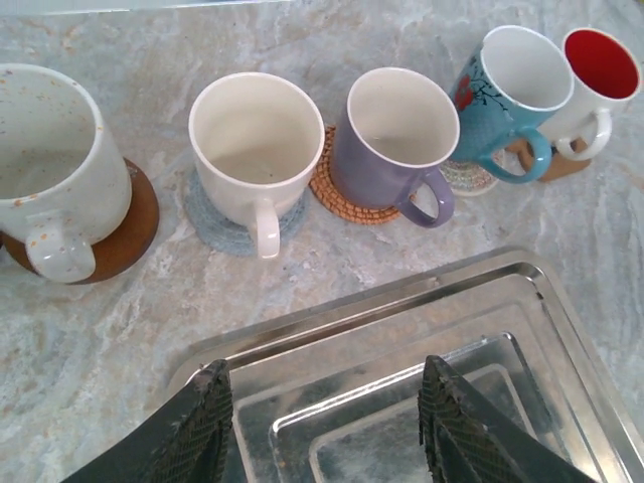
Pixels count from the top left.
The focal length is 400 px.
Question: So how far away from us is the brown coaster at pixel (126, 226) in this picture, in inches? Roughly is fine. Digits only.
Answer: 12

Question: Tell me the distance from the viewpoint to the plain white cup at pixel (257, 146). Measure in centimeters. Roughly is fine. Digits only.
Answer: 32

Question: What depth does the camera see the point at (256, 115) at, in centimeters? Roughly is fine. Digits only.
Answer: 28

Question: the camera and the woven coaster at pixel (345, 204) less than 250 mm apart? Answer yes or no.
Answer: no

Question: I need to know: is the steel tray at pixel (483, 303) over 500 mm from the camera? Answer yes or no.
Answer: no

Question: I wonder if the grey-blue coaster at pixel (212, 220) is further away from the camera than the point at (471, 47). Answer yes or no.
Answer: no

